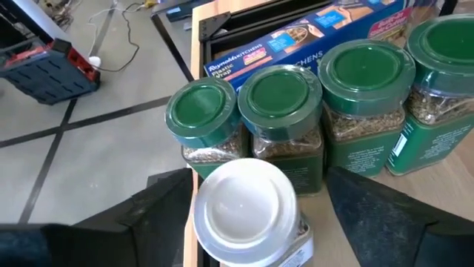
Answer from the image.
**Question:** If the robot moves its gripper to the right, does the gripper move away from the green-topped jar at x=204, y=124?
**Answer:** Yes

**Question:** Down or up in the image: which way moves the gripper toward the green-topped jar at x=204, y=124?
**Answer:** Up

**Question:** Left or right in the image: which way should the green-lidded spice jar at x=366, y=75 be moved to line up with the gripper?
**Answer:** Left

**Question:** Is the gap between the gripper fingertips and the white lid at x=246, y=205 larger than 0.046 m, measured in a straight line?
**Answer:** No

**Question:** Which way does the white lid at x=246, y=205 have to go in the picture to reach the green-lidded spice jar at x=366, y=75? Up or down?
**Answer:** Up

